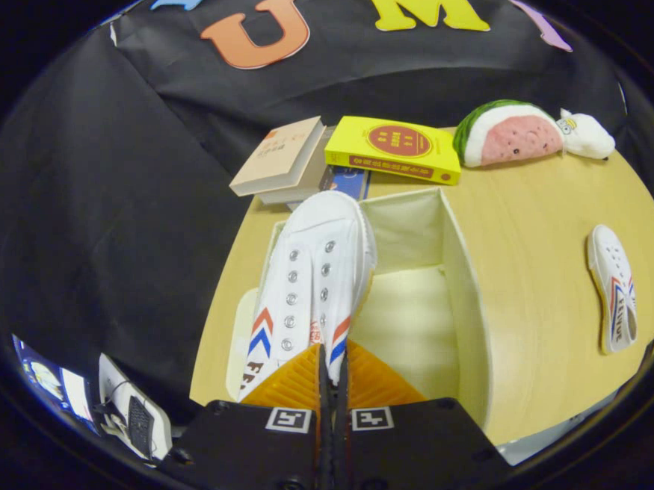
**Please tell me the depth of point (x=489, y=149) as seen from the camera. [centimetres]**
Roughly 36 cm from the viewpoint.

**Please report the distance between the lens and point (x=201, y=100). [centimetres]**
59 cm, roughly.

**Does point (x=400, y=273) lie farther from the camera than point (x=466, y=185)?**
No

**Estimate how far from the lens point (x=247, y=181) is. [centimetres]**
Looks like 48 cm.

**Need depth of point (x=342, y=349) from the camera. [centimetres]**
The camera is 12 cm from point (x=342, y=349).

